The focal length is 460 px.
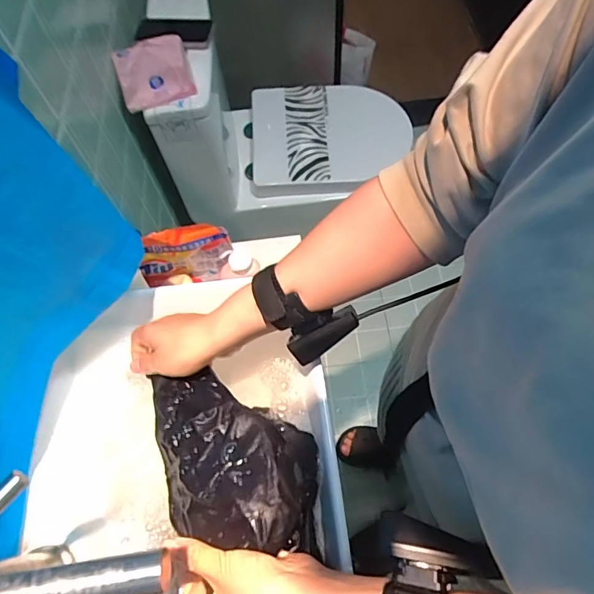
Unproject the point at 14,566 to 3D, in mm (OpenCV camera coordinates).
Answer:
(-202, 193, 326)

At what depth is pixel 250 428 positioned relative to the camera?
1.346ft

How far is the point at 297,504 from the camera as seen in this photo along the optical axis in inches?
14.94

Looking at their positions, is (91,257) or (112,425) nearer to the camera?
(91,257)

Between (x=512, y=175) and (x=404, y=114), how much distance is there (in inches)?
41.89

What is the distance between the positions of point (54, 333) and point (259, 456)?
21.8 centimetres

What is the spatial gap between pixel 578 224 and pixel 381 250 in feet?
0.581

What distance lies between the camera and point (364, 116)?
48.00 inches

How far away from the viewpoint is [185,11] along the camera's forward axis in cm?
112.9

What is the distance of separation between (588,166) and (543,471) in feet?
0.433

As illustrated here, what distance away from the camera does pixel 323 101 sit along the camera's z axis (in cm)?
122.8

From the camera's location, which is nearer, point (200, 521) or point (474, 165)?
point (474, 165)

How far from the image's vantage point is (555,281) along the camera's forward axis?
197mm

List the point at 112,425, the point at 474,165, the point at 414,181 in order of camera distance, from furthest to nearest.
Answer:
1. the point at 112,425
2. the point at 414,181
3. the point at 474,165

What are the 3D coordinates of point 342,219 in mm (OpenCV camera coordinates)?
(36, -61, 360)

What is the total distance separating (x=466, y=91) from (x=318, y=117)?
1.021 meters

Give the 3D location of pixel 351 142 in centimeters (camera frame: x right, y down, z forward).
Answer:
(14.4, -40.5, 119.3)

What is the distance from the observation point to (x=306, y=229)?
48.19 inches

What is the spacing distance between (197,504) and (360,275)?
23.6cm

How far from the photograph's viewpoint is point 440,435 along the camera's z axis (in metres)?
0.355

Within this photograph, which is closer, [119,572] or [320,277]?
[119,572]

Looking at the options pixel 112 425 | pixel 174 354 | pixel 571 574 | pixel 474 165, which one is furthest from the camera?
pixel 112 425

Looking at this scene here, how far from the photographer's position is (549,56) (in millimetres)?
221
